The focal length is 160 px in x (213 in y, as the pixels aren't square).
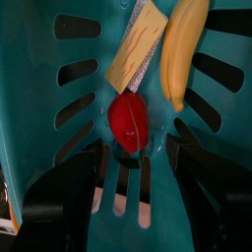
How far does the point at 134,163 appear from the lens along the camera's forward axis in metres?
0.220
